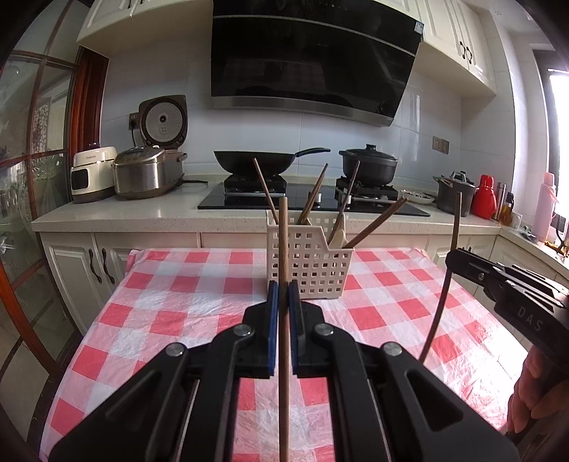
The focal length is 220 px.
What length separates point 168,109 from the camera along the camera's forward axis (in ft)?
2.576

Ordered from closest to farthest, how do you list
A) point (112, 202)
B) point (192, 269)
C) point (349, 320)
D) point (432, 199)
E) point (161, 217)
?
point (349, 320), point (192, 269), point (161, 217), point (112, 202), point (432, 199)

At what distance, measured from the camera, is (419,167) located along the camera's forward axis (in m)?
1.168

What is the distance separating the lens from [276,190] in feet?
2.475

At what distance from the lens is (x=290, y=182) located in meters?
1.044

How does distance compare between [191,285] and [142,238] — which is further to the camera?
[142,238]

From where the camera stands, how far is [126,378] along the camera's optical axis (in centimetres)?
18.6

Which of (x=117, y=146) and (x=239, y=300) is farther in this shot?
(x=117, y=146)

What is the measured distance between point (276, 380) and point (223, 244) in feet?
1.303

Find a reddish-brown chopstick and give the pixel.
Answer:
(283, 256)

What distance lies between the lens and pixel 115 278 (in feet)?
1.845

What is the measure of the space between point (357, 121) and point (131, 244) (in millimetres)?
1166

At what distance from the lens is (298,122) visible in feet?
3.273

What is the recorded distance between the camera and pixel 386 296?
40.6 cm

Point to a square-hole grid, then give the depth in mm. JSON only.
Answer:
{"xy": [313, 263], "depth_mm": 361}

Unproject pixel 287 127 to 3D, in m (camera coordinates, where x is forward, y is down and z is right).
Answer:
(1.003, -0.529, 0.021)

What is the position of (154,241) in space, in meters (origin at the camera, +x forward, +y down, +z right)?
(0.534, 0.021, -0.359)

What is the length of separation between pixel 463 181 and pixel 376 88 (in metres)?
0.613

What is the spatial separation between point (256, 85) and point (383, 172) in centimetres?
64.2
